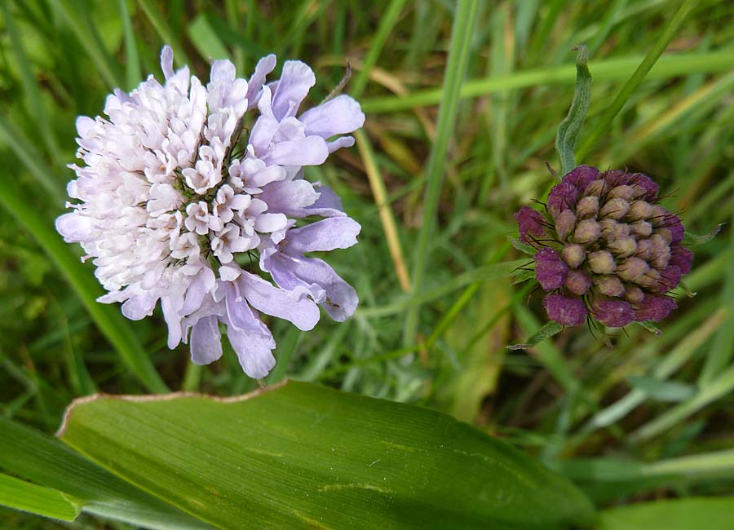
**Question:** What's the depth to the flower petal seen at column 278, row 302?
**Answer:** 92 mm.

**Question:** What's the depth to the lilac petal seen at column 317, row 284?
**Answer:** 90 mm.

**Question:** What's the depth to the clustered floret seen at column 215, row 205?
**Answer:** 91 mm.

